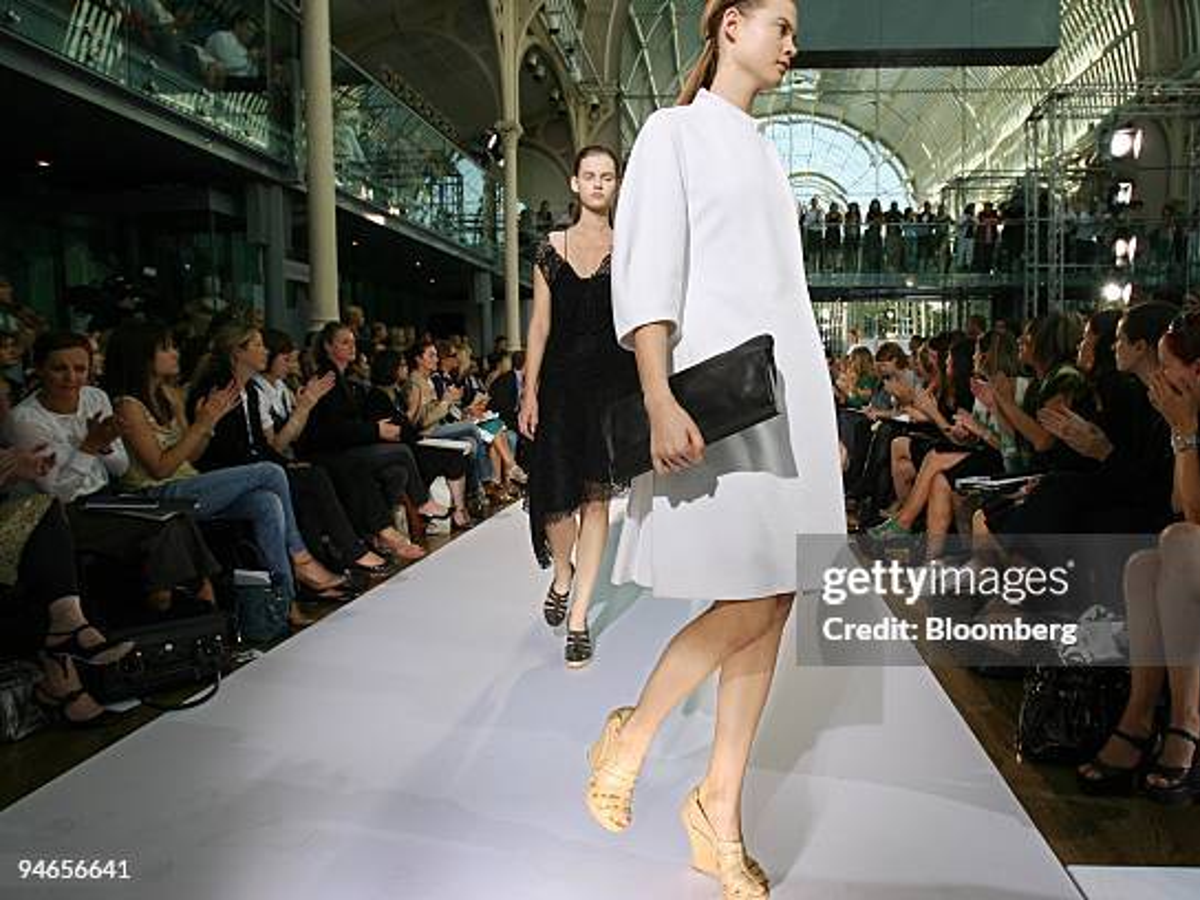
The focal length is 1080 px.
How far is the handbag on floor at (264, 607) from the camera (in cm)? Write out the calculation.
Edge pixels: (252, 569), (266, 645)
Actual span ~ 30.9 cm
Span in the image = sqrt((266 - 252)**2 + (645 - 569)**2) = 77 px
Distance from the camera = focal length * actual span / span in the image = 1080 * 30.9 / 77 = 433.4 cm
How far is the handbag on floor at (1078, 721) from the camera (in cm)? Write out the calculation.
Edge pixels: (1017, 716), (1120, 716)
Actual span ~ 27.3 cm
Span in the image = 1120 - 1017 = 103 px
Distance from the camera = focal length * actual span / span in the image = 1080 * 27.3 / 103 = 286.3 cm
